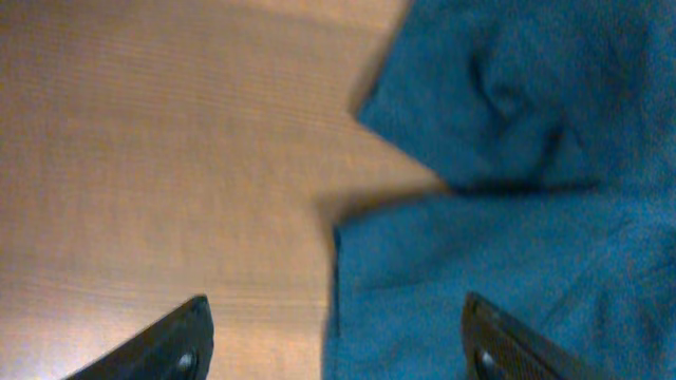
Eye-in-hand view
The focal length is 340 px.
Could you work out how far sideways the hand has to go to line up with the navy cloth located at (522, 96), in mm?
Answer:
right 175 mm
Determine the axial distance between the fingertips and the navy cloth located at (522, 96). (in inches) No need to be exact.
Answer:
about 10 in
